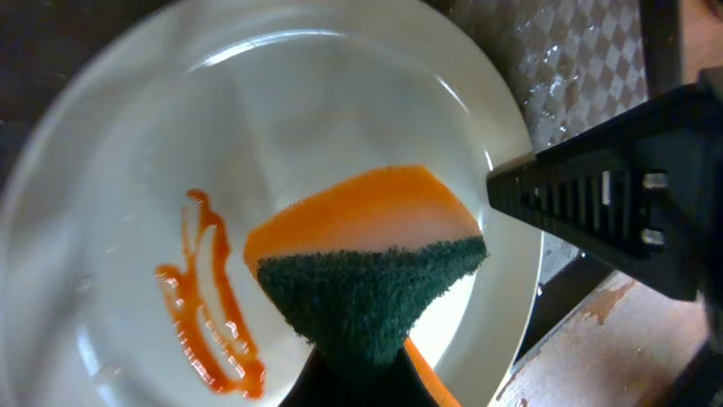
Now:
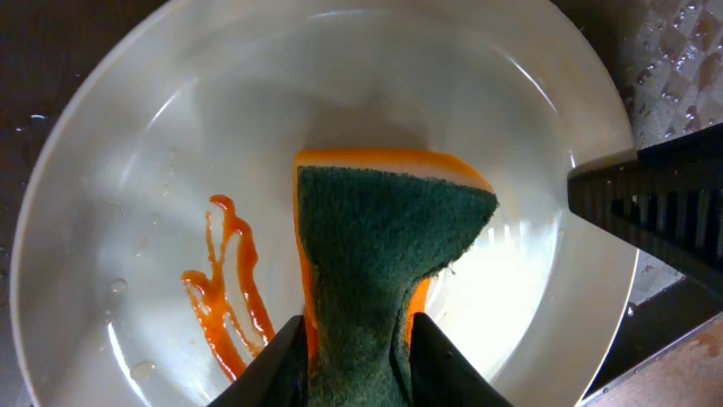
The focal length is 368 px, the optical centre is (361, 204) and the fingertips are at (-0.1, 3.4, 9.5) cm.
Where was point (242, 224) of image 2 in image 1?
[217, 218]
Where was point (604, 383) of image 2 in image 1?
[527, 351]
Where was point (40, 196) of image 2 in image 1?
[25, 197]
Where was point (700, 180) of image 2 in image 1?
[578, 170]
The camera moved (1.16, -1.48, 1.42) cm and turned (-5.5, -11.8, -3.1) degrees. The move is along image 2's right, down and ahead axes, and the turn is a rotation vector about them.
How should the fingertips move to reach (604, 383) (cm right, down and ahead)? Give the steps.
Same point in image 1: (527, 351)
Lens distortion: small
Corrected for the turn = (527, 351) rotated by (5.5, 11.8, 3.1) degrees = (612, 338)
Disparity in y = 338 - 383 = -45 px
Pixels from centre = 338 - 204 = 134 px
Depth = (focal length * move down - pixels from centre * move ahead) / disparity = (368 * (-1.48) - 134 * 1.42) / (-45) = (-544.64 - 190.28) / (-45) = -734.92 / (-45) = 16.3 cm
Right of the camera: about 10.9 cm
Down from the camera: about 8.1 cm
Offset = (right, down, depth) - fingertips = (10.9, 8.1, 16.3) - (-0.1, 3.4, 9.5) = (11.0, 4.7, 6.8) cm
Between the fingers? no
